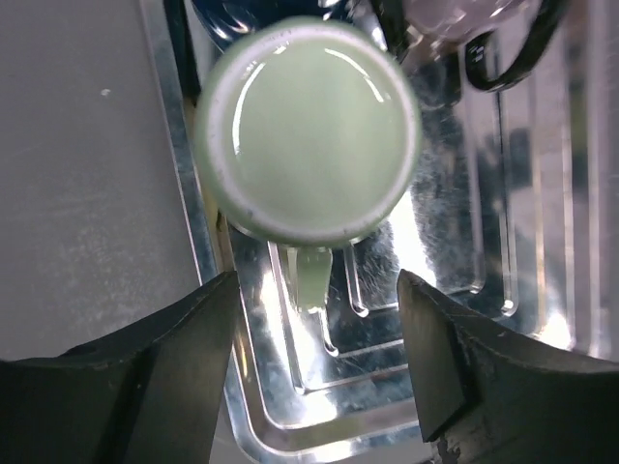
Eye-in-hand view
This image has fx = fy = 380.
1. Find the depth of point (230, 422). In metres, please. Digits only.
0.235
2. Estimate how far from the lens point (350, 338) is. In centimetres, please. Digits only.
23.8
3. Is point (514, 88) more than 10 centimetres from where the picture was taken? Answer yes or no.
Yes
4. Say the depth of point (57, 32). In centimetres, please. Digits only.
18.7
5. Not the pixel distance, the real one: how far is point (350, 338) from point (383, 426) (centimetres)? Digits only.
6.4
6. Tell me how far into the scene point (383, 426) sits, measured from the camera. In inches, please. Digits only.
9.7
